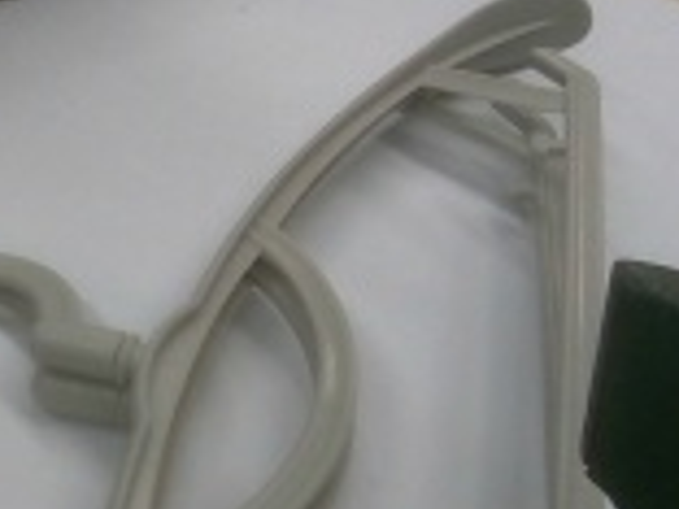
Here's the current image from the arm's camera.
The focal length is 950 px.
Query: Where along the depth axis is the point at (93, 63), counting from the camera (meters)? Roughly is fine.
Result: 0.36m
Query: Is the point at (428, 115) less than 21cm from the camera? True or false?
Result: false
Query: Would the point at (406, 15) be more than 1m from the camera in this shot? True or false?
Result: false
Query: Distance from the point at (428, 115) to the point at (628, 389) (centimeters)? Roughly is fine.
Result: 27cm
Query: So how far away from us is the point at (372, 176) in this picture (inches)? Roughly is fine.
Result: 13in
